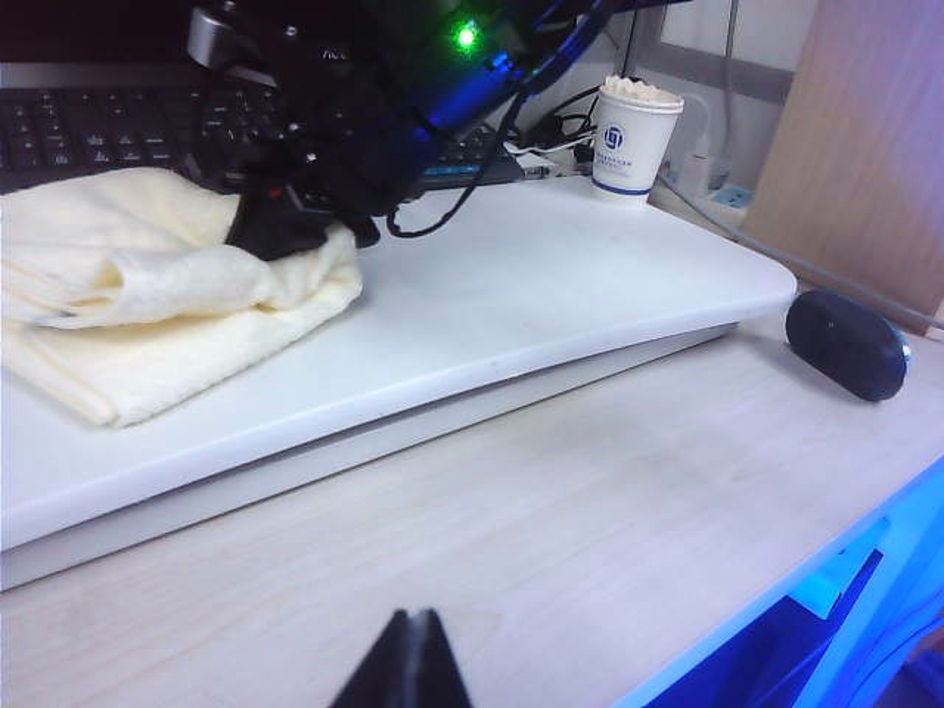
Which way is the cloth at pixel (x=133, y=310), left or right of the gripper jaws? I'm going with left.
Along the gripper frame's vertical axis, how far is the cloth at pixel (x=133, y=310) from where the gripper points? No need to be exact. Move the gripper 4 centimeters down.
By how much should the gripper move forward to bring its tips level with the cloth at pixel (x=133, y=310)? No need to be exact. Roughly 18 centimeters.
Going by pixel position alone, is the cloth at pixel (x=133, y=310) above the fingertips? Yes.
